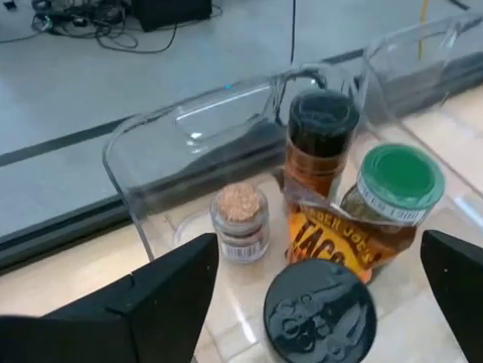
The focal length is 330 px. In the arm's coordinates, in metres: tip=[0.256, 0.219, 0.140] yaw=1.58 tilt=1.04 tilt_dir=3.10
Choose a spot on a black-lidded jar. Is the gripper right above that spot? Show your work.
Black-lidded jar: at (321, 301)
Spot straight below the gripper: (306, 277)
Error right in the picture ≈ 0.006 m
Error up in the picture ≈ -0.009 m
Picture right, in the arm's axes = (cos(yaw), sin(yaw)) = (cos(1.58), sin(1.58)) = (-0.009, 1.000)
Picture up, in the arm's axes = (-sin(yaw), cos(yaw)) = (-1.000, -0.009)
Move = error right × picture right + error up × picture up = 0.006 × (-0.009, 1.000) + (-0.009) × (-1.000, -0.009) = (0.009, 0.006) m
Target = tip + move = (0.256, 0.219) + (0.009, 0.006) = (0.265, 0.225) m
Length of the move = √(0.009² + 0.006²) = 0.011 m
Lined up (within 0.02 m)? 0.011 < 0.02, so yes
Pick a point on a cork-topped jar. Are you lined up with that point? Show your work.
Cork-topped jar: at (239, 218)
Spot straight below the gripper: (306, 277)
Error right in the picture ≈ -0.034 m
Error up in the picture ≈ 0.064 m
Picture right, in the arm's axes = (cos(yaw), sin(yaw)) = (cos(1.58), sin(1.58)) = (-0.009, 1.000)
Picture up, in the arm's axes = (-sin(yaw), cos(yaw)) = (-1.000, -0.009)
Move = error right × picture right + error up × picture up = -0.034 × (-0.009, 1.000) + 0.064 × (-1.000, -0.009) = (-0.064, -0.035) m
Target = tip + move = (0.256, 0.219) + (-0.064, -0.035) = (0.192, 0.184) m
Length of the move = √((-0.064)² + (-0.035)²) = 0.073 m
Lined up (within 0.02 m)? 0.073 ≥ 0.02, so no
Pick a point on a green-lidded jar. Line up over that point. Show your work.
Green-lidded jar: at (396, 184)
Spot straight below the gripper: (306, 277)
Error right in the picture ≈ 0.048 m
Error up in the picture ≈ 0.052 m
Picture right, in the arm's axes = (cos(yaw), sin(yaw)) = (cos(1.58), sin(1.58)) = (-0.009, 1.000)
Picture up, in the arm's axes = (-sin(yaw), cos(yaw)) = (-1.000, -0.009)
Move = error right × picture right + error up × picture up = 0.048 × (-0.009, 1.000) + 0.052 × (-1.000, -0.009) = (-0.052, 0.048) m
Target = tip + move = (0.256, 0.219) + (-0.052, 0.048) = (0.204, 0.267) m
Length of the move = √((-0.052)² + 0.048²) = 0.071 m
Lined up already (within 0.02 m)? 0.071 ≥ 0.02, so no
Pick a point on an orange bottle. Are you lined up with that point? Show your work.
Orange bottle: at (321, 141)
Spot straight below the gripper: (306, 277)
Error right in the picture ≈ 0.014 m
Error up in the picture ≈ 0.093 m
Picture right, in the arm's axes = (cos(yaw), sin(yaw)) = (cos(1.58), sin(1.58)) = (-0.009, 1.000)
Picture up, in the arm's axes = (-sin(yaw), cos(yaw)) = (-1.000, -0.009)
Move = error right × picture right + error up × picture up = 0.014 × (-0.009, 1.000) + 0.093 × (-1.000, -0.009) = (-0.093, 0.013) m
Target = tip + move = (0.256, 0.219) + (-0.093, 0.013) = (0.163, 0.232) m
Length of the move = √((-0.093)² + 0.013²) = 0.094 m
Lined up (within 0.02 m)? 0.094 ≥ 0.02, so no
